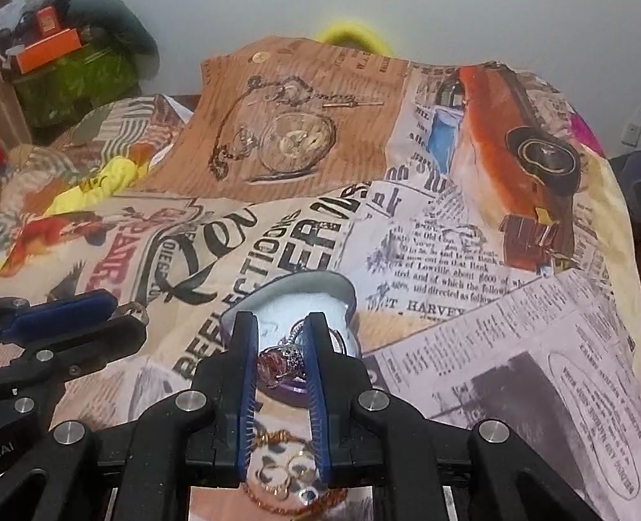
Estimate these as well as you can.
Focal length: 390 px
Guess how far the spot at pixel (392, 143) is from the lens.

0.534m

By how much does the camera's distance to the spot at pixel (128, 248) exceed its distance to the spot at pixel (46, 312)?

0.220m

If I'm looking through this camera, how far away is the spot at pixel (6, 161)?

0.850m

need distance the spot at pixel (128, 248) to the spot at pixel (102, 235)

0.051m

